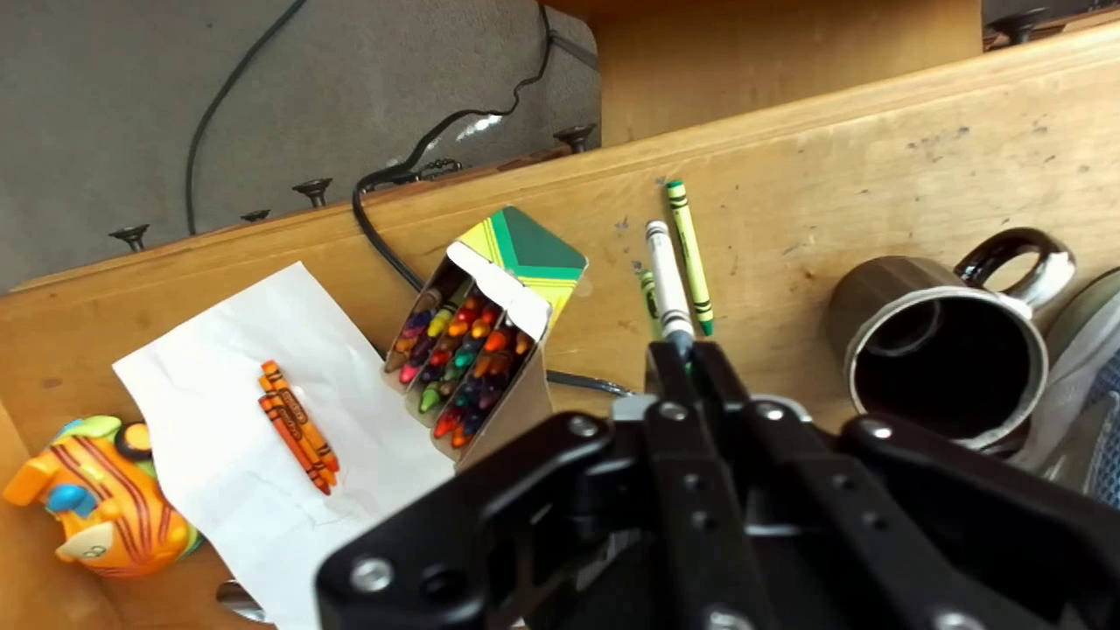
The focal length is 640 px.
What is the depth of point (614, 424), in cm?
13.0
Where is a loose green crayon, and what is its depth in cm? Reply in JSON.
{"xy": [691, 255], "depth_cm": 34.7}
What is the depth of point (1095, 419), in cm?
28.4
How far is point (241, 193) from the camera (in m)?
1.25
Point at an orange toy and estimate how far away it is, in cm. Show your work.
Location: (123, 499)
Edges: (60, 431), (133, 577)
Size in pixels = sqrt((133 - 60)^2 + (577 - 431)^2) = 163 px
True size: about 11.4 cm
Distance = focal length * true size / size in pixels = 640 * 11.4 / 163 = 44.8 cm
